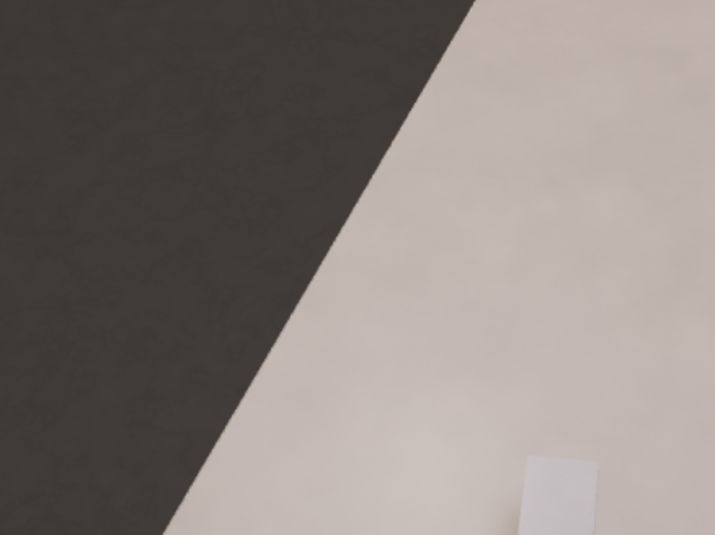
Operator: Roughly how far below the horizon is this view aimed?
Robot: Approx. 42 deg.
